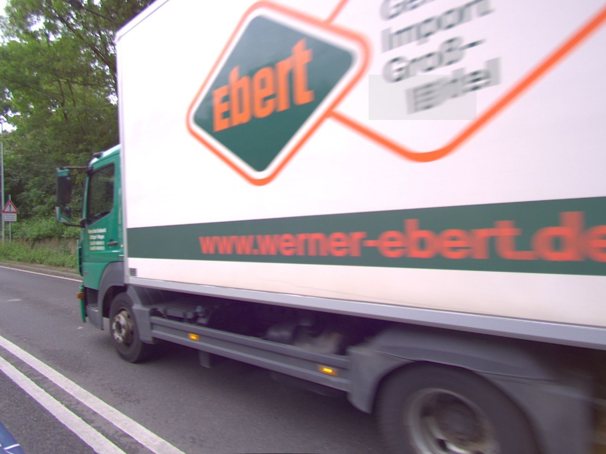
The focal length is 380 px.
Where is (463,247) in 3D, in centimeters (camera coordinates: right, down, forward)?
(74, 9, 180)

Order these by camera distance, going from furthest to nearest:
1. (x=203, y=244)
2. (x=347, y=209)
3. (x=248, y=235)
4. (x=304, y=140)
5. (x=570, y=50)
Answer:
1. (x=203, y=244)
2. (x=248, y=235)
3. (x=304, y=140)
4. (x=347, y=209)
5. (x=570, y=50)

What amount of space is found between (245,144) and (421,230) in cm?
134

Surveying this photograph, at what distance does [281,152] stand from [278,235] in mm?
534

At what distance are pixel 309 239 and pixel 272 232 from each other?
28 centimetres

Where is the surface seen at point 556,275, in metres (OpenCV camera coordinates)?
(1.01, 0.19, 1.58)

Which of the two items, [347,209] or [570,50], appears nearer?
[570,50]

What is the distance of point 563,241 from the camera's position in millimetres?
1572

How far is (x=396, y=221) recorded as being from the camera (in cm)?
199

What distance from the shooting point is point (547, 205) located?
161 cm

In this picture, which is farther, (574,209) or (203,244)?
(203,244)

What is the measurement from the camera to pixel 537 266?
1611mm

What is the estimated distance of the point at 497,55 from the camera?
5.58 feet

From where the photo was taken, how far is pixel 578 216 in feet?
5.03

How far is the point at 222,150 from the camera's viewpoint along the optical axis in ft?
9.22

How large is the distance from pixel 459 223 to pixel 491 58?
72 cm

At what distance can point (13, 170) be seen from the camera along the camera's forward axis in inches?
1016

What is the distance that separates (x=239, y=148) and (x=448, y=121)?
1394mm

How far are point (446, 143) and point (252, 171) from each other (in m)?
1.23

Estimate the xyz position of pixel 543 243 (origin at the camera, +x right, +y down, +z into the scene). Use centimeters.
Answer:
(97, 7, 160)

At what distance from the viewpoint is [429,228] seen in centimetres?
190

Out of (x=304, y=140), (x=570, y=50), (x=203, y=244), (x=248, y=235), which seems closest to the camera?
(x=570, y=50)

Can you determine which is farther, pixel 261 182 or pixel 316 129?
pixel 261 182
